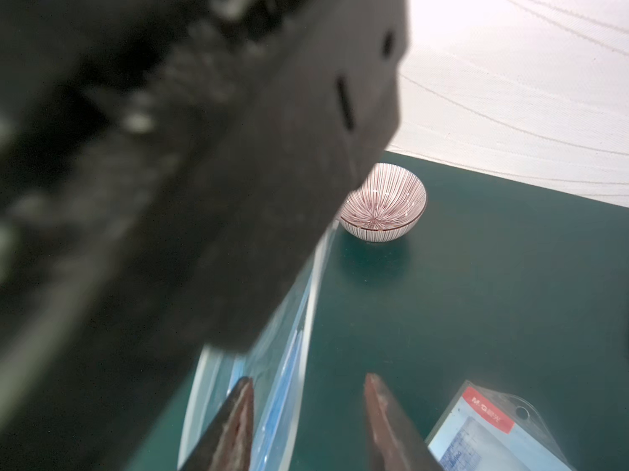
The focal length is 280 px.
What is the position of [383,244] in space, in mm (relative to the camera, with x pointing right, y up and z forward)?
(92, -10, 380)

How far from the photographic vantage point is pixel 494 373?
272mm

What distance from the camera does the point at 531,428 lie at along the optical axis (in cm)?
24.0

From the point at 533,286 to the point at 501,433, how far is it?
0.517ft

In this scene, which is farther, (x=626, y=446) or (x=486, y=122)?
(x=486, y=122)

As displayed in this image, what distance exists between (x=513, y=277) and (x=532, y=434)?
15.1 cm

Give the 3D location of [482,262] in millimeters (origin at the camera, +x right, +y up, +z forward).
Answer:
(202, -30, 349)

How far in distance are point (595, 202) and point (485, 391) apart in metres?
0.32

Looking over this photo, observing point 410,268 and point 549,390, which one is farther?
point 410,268

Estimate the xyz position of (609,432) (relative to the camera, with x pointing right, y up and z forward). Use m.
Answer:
(0.237, -0.149, 0.239)

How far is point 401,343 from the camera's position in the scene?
0.973 feet

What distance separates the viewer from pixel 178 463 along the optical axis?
0.24 m

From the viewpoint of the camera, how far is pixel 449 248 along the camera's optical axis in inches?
14.41

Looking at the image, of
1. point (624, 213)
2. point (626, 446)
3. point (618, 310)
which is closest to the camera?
point (626, 446)

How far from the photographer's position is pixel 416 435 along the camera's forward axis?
7.1 cm

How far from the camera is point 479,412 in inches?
9.89

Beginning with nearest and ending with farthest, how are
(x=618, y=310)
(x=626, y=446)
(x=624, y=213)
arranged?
1. (x=626, y=446)
2. (x=618, y=310)
3. (x=624, y=213)

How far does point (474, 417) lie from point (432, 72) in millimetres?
403

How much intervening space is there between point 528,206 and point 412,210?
0.562ft

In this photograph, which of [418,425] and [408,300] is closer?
[418,425]

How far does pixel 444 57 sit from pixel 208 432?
0.47 meters

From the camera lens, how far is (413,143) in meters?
0.50

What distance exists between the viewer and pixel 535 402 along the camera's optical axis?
0.838 ft
